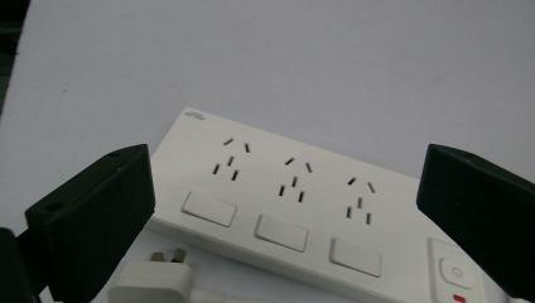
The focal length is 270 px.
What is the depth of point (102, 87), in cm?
23.6
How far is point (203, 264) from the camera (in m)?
0.167
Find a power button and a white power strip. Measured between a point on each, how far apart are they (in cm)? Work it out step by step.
Power button: at (456, 273), depth ≈ 15.6 cm
White power strip: at (292, 208), depth ≈ 16.8 cm
Gap across the image ≈ 10.0 cm
Depth gap = 16.8 - 15.6 = 1.2 cm
Distance = sqrt(gap across the image^2 + depth gap^2) = sqrt(10.0^2 + 1.2^2) = 10.1 cm
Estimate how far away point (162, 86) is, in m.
0.246
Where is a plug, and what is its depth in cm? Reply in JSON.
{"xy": [154, 280], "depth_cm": 12.5}
